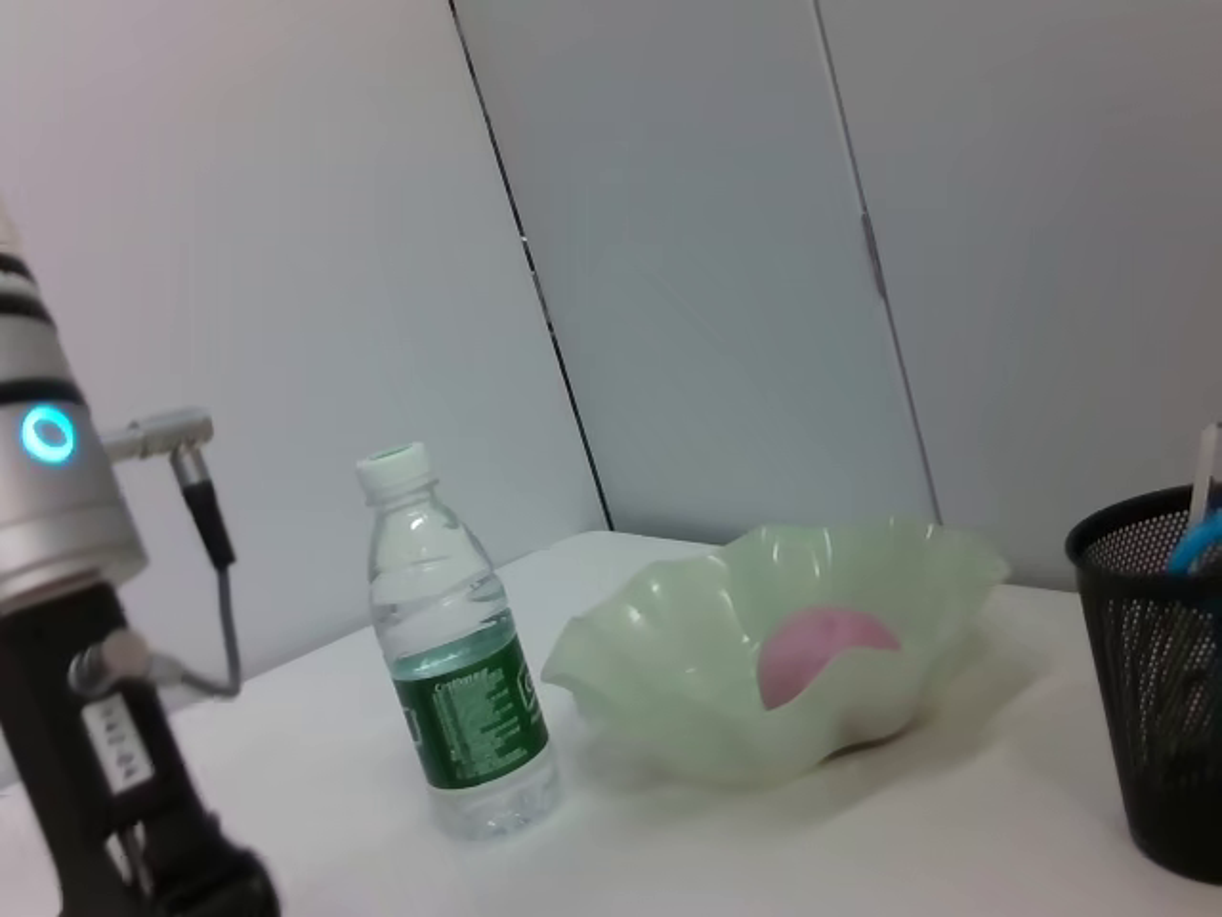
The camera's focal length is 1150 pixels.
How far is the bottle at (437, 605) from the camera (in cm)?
50.9
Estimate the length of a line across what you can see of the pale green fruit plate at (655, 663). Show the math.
Real span ≈ 19.4 cm
Opposite edges: (585, 716), (1008, 576)
Span in pixels = √((1008 − 585)² + (716 − 576)²) = 446 px
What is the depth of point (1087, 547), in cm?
39.0
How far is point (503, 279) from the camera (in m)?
0.958
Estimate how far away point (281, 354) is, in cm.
87.6
